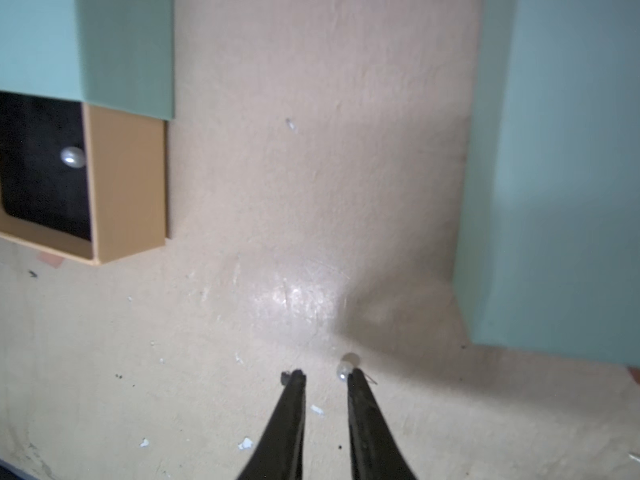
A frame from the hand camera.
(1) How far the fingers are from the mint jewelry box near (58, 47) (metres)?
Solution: It measures 0.138 metres.
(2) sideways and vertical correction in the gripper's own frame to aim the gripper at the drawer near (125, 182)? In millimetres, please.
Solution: Move the gripper 80 millimetres left and 59 millimetres up.
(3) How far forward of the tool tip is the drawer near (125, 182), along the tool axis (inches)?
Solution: Around 1.6 inches to go.
